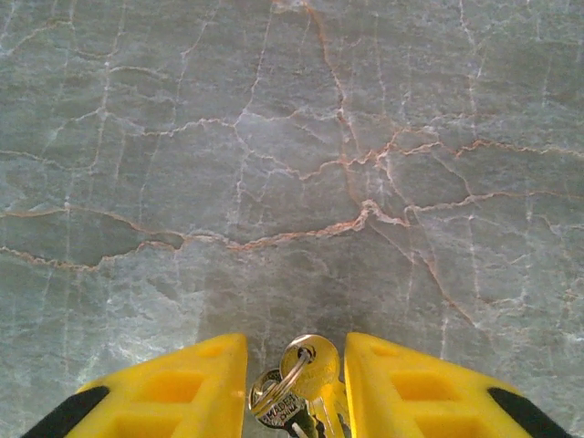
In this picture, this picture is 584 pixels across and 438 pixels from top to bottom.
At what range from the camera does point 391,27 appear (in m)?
0.11

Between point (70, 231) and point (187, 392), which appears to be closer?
point (187, 392)

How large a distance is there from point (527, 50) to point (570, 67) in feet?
0.04

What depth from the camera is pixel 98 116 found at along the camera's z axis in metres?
0.11

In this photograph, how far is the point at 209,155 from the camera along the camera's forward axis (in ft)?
0.35

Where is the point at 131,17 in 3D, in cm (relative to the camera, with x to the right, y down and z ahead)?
(-5.1, -6.1, 10.9)

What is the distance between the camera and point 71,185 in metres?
0.11

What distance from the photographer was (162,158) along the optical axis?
0.348 feet

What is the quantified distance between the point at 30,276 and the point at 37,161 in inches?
1.36

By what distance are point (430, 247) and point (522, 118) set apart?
4.7 cm

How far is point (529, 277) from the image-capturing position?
0.10 meters

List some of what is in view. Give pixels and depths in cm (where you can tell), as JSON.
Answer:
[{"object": "small brass-coloured key", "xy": [310, 364], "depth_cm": 9.7}, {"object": "thin split ring", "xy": [275, 388]}]

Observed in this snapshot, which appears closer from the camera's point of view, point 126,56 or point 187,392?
point 187,392

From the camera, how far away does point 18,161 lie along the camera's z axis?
0.353 ft

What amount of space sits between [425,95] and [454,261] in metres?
0.05

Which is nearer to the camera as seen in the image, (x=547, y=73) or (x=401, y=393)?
(x=401, y=393)

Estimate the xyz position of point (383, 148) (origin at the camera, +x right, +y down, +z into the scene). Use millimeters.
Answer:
(26, -20, 104)

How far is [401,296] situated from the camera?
0.10 meters
